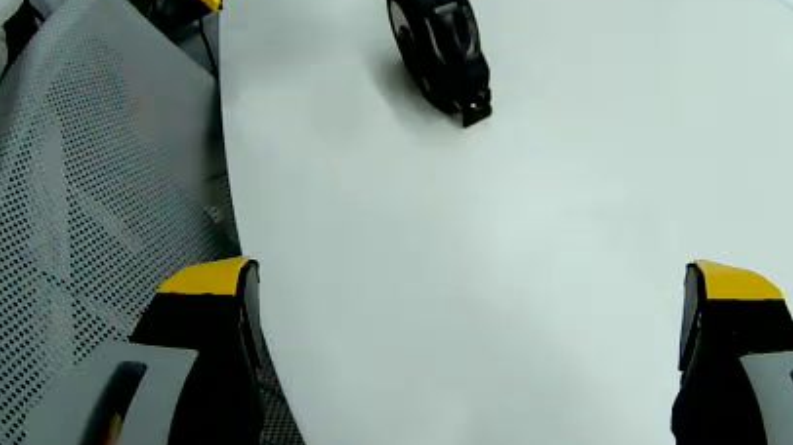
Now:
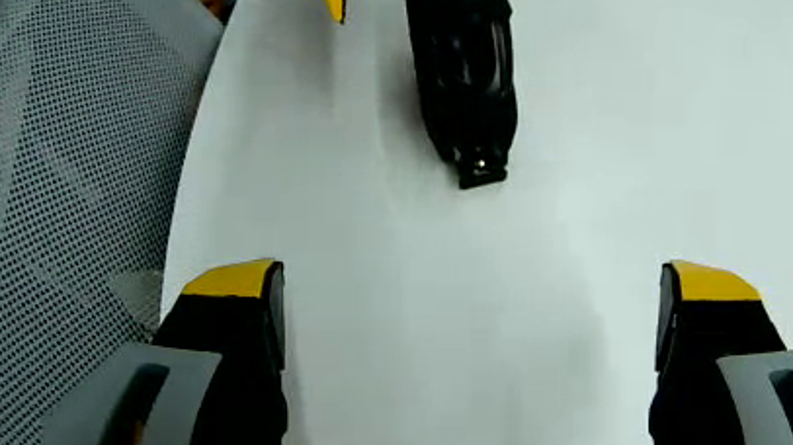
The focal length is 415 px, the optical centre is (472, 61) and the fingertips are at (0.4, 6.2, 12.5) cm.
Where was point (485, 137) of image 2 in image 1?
[471, 85]
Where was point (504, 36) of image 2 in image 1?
[470, 16]
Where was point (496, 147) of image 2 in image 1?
[480, 92]
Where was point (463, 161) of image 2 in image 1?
[463, 106]
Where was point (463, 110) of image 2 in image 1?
[454, 71]
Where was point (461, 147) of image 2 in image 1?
[458, 99]
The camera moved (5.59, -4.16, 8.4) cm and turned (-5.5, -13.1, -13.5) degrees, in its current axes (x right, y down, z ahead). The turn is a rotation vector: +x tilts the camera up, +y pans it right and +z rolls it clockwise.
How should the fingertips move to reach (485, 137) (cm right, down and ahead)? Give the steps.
In image 1: (471, 85)
Lens distortion: small
Without the rotation = (471, 85) rotated by (5.5, 13.1, 13.5) degrees = (566, 56)
Parallax in x = 566 − 485 = 81 px
Pixels from centre = 566 − 472 = 94 px
Depth = (focal length × move right − pixels from centre × move ahead) / parallax = (415 × 5.59 − 94 × 8.4) / 81 = (2319.85 − 789.6) / 81 = 1530.25 / 81 = 18.9 cm
Right of the camera = (x − centre x) × depth / focal length = (485 − 472) × 18.9 / 415 = 0.6 cm
Down from the camera = (y − centre y) × depth / focal length = (137 − 61) × 18.9 / 415 = 3.5 cm
Offset = (right, down, depth) − fingertips = (0.6, 3.5, 18.9) − (0.4, 6.2, 12.5) = (0.2, -2.7, 6.4) cm
Between the fingers? no
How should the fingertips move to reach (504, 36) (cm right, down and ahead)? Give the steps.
In image 1: (470, 16)
Lens distortion: small
Without the rotation = (470, 16) rotated by (5.5, 13.1, 13.5) degrees = (582, -14)
Parallax in x = 582 − 504 = 78 px
Pixels from centre = 582 − 472 = 110 px
Depth = (focal length × move right − pixels from centre × move ahead) / parallax = (415 × 5.59 − 110 × 8.4) / 78 = (2319.85 − 924) / 78 = 1395.85 / 78 = 17.9 cm
Right of the camera = (x − centre x) × depth / focal length = (504 − 472) × 17.9 / 415 = 1.4 cm
Down from the camera = (y − centre y) × depth / focal length = (36 − 61) × 17.9 / 415 = -1.1 cm
Offset = (right, down, depth) − fingertips = (1.4, -1.1, 17.9) − (0.4, 6.2, 12.5) = (1.0, -7.3, 5.4) cm
Between the fingers? no
